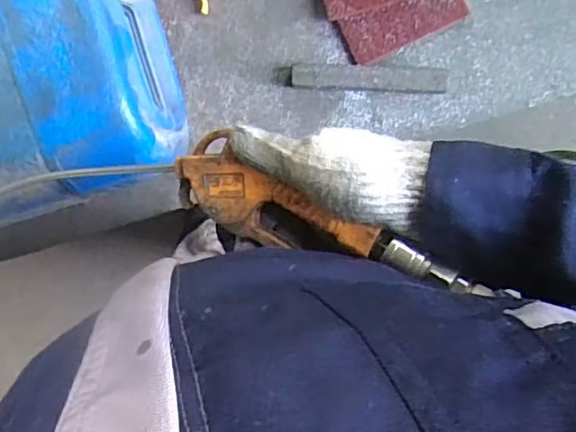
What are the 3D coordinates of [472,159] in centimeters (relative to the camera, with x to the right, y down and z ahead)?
(9.1, -2.8, 29.9)

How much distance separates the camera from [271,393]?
162 mm

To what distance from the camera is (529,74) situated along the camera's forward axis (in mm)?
788

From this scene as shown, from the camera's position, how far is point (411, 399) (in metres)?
0.16

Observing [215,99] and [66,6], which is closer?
[66,6]

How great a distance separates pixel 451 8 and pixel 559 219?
557 millimetres

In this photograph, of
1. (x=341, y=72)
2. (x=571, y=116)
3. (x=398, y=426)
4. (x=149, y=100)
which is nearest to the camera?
(x=398, y=426)

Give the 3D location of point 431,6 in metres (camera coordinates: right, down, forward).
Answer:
(0.180, -0.262, 0.763)

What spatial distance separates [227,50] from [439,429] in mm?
705

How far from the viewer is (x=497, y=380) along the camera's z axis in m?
0.16

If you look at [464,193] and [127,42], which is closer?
[464,193]

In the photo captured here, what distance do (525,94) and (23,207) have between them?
24.42 inches

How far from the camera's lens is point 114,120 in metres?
0.57

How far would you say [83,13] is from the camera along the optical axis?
1.816 ft

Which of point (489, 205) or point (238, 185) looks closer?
point (489, 205)

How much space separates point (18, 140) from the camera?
1.888ft

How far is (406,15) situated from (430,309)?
2.145 feet

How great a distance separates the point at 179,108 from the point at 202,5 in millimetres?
155

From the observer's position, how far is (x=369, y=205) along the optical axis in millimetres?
312

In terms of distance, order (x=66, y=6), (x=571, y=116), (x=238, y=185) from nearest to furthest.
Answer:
(x=238, y=185) < (x=66, y=6) < (x=571, y=116)

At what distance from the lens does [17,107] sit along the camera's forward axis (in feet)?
1.87

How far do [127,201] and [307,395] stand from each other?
694 millimetres

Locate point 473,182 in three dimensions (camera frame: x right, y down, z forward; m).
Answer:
(0.090, -0.016, 0.295)
